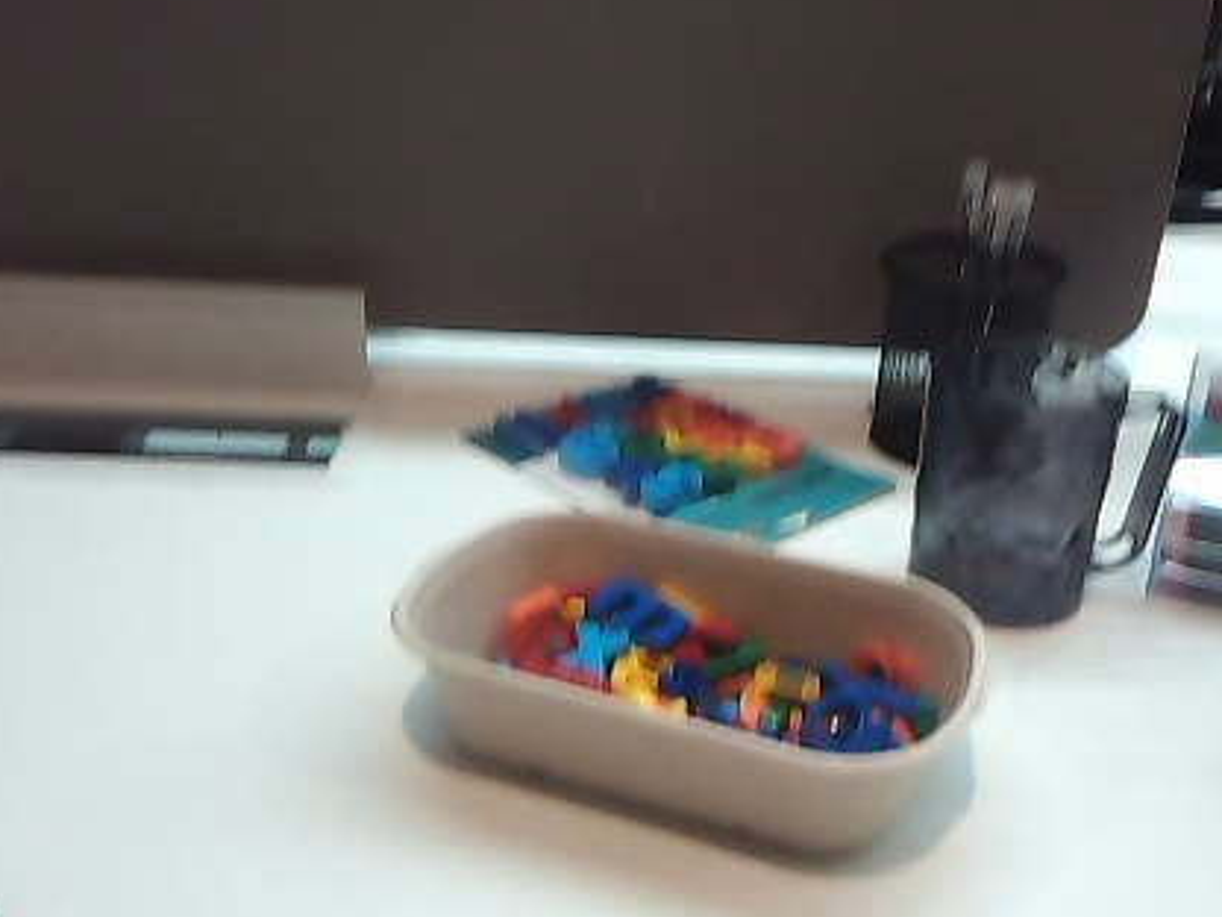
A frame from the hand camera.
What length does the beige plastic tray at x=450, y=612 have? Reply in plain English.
17.8 centimetres end to end.
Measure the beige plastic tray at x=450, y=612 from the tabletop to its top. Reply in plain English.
Its top is 4.6 centimetres up.
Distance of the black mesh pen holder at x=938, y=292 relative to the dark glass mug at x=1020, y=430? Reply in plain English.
Estimated: 15.5 centimetres.
